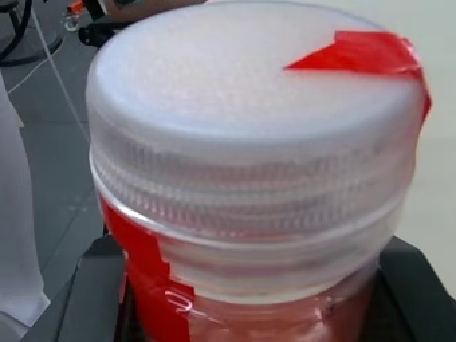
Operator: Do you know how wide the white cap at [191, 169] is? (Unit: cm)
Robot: Maybe 3.8 cm.
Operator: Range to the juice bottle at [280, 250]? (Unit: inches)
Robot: The juice bottle at [280, 250] sits about 2.2 in away.
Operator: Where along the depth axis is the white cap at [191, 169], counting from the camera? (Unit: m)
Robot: Approximately 0.053 m.
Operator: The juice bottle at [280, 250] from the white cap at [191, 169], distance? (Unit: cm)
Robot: approx 1.3 cm
